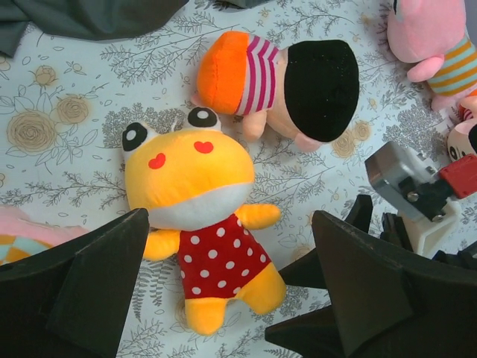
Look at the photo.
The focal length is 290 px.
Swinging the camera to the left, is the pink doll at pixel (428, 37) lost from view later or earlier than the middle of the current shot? Earlier
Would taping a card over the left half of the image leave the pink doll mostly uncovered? Yes
